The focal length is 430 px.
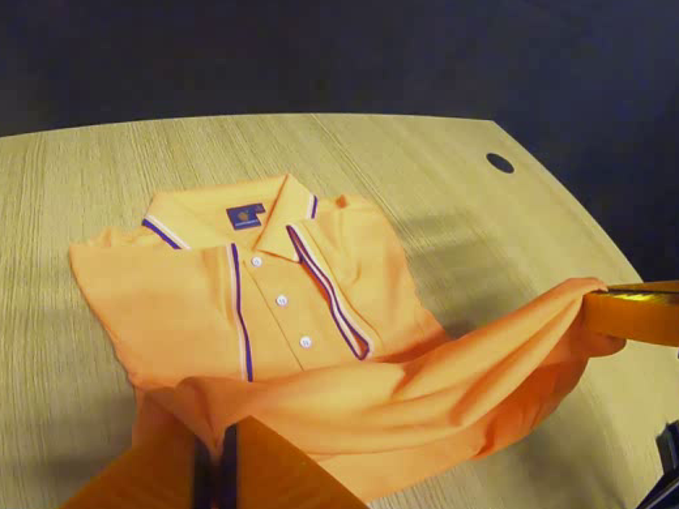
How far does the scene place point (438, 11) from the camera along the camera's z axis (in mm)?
482

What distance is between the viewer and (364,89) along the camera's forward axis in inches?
23.02

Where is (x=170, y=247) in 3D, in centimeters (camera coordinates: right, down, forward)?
(-15.4, -0.7, 35.9)

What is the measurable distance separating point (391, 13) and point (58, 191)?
1.591 ft

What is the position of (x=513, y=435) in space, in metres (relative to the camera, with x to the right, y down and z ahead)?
(0.161, 0.168, 0.305)

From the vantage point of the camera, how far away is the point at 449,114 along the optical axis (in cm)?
71.4

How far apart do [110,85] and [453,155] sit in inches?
20.51

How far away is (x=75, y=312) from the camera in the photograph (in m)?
0.291

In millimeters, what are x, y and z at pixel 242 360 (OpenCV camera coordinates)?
(-72, 94, 308)

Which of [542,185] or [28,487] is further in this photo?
[542,185]

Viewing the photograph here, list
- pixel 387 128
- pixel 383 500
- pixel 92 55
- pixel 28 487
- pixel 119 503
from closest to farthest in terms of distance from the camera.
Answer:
pixel 119 503 < pixel 28 487 < pixel 383 500 < pixel 92 55 < pixel 387 128

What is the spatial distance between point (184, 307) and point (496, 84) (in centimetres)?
68.7

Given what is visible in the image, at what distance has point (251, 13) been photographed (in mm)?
401

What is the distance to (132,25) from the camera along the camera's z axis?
35.1 centimetres

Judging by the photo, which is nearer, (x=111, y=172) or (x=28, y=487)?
(x=28, y=487)

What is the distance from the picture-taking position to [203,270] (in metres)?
0.353

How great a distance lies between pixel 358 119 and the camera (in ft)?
2.092

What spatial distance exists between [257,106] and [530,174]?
1.642 feet

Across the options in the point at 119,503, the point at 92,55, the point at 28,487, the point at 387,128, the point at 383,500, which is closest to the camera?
the point at 119,503

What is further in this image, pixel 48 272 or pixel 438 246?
pixel 438 246

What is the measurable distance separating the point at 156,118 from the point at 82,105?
0.104 metres

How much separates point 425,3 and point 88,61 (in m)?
0.442

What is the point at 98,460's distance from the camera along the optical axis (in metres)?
0.223
